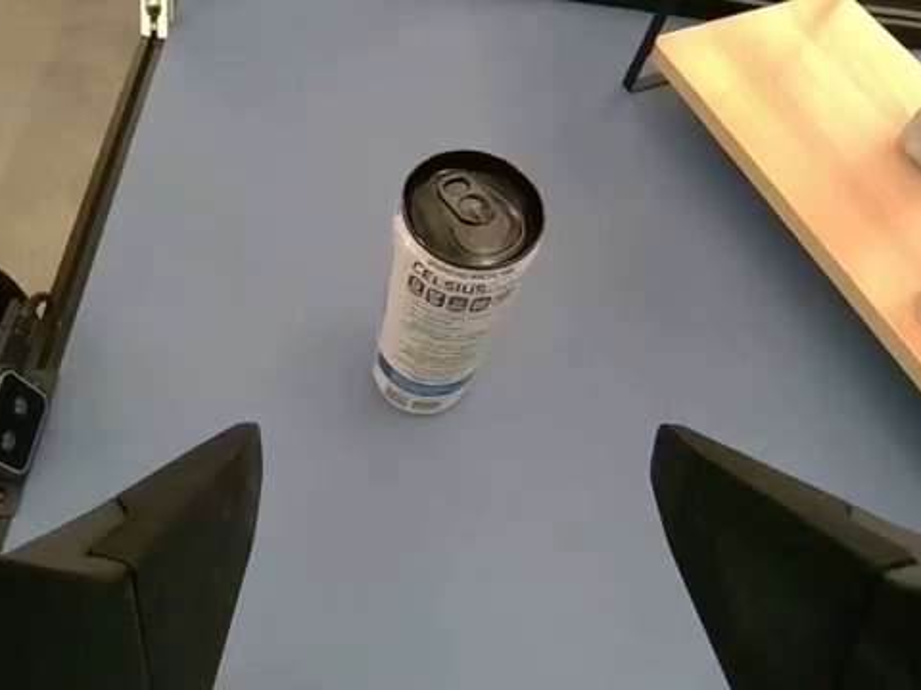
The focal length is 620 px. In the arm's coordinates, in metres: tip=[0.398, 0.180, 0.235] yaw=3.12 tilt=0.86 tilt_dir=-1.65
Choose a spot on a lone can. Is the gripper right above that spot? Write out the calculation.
Lone can: pixel (457, 284)
Spot straight below the gripper: (400, 606)
Error right in the picture ≈ 0.013 m
Error up in the picture ≈ 0.094 m
Picture right, in the arm's axes = (cos(yaw), sin(yaw)) = (cos(3.12), sin(3.12)) = (-1.000, 0.022)
Picture up, in the arm's axes = (-sin(yaw), cos(yaw)) = (-0.022, -1.000)
Move = error right × picture right + error up × picture up = 0.013 × (-1.000, 0.022) + 0.094 × (-0.022, -1.000) = (-0.015, -0.094) m
New position = tip + move = (0.398, 0.180) + (-0.015, -0.094) = (0.383, 0.086) m
Distance to move = √((-0.015)² + (-0.094)²) = 0.095 m
Lined up (within 0.02 m)? 0.095 ≥ 0.02, so no
